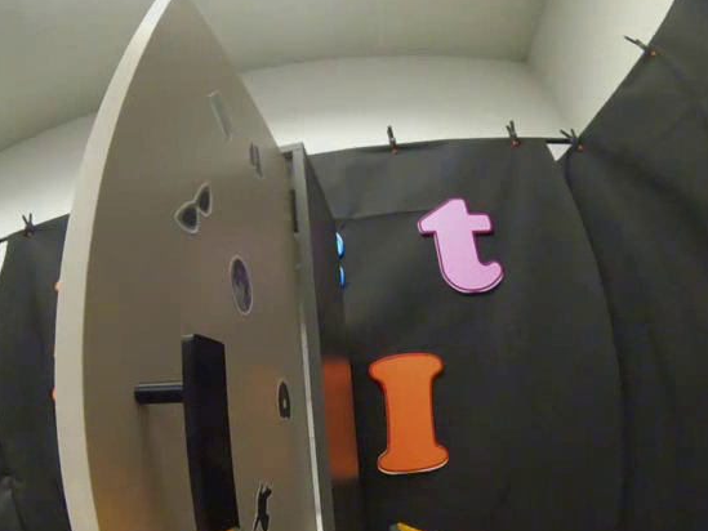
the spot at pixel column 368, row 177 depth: 1.27 meters
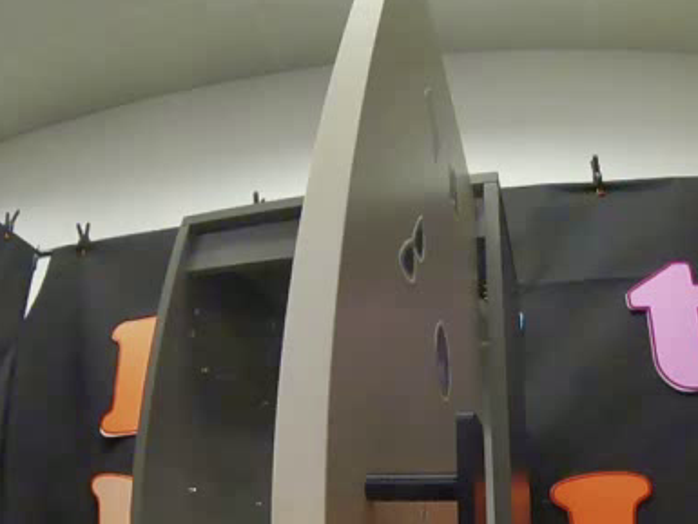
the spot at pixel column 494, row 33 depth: 2.32 meters
